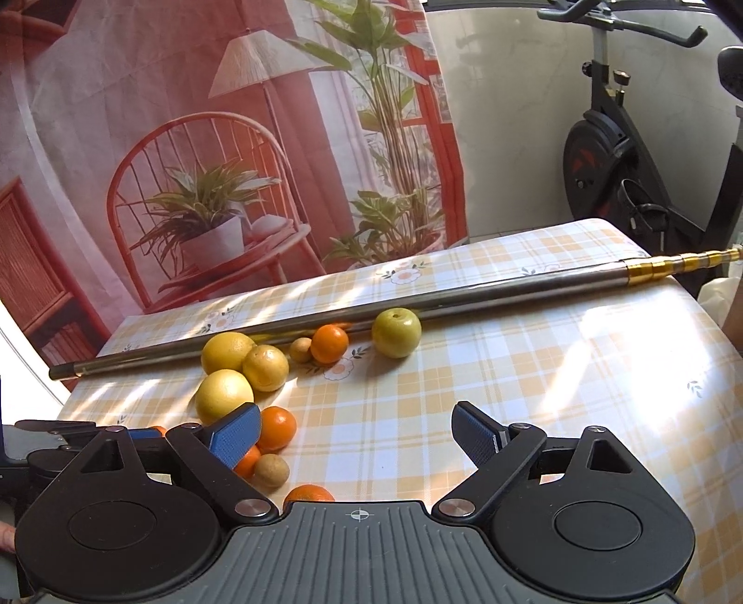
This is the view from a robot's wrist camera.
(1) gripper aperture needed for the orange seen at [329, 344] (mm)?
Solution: 34 mm
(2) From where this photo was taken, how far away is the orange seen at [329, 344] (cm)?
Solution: 33.0 cm
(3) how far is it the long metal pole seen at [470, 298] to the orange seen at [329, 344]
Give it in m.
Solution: 0.144 m
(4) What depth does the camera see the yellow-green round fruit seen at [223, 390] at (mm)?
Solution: 284 mm
